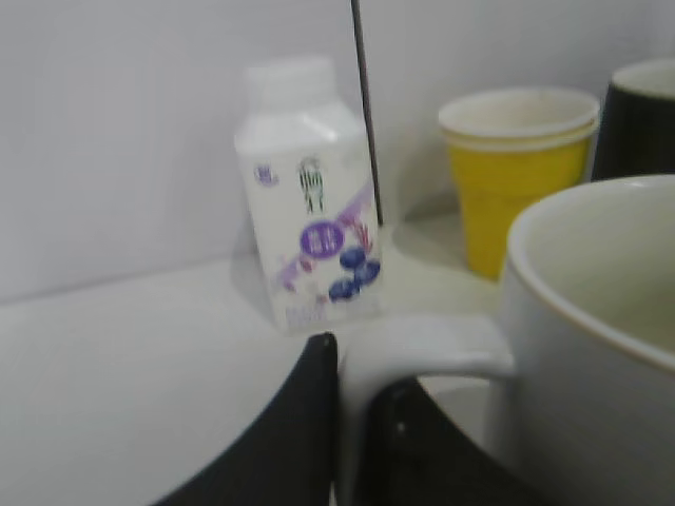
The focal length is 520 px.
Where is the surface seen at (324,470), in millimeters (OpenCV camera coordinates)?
(-2, 32, 72)

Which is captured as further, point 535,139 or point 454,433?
point 535,139

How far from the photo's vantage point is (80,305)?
0.294 m

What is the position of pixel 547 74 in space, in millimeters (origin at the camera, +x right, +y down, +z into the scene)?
(131, -101, 327)

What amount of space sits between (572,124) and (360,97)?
0.415 ft

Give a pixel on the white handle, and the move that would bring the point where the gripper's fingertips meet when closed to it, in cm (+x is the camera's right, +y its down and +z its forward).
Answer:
(427, 342), offset (1.3, -1.4, -3.4)

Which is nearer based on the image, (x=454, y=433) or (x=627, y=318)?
(x=454, y=433)

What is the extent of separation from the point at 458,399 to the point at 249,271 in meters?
0.151

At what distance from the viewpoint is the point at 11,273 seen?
301mm

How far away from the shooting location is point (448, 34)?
0.303m

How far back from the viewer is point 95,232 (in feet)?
0.990

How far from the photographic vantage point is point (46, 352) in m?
0.256

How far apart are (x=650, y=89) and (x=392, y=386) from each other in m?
0.257

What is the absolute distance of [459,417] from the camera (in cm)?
18.8

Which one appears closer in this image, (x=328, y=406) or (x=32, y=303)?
(x=328, y=406)

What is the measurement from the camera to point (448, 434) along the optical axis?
0.256 ft

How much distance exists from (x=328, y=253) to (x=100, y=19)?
16.4cm

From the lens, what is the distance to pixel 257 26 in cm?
27.6
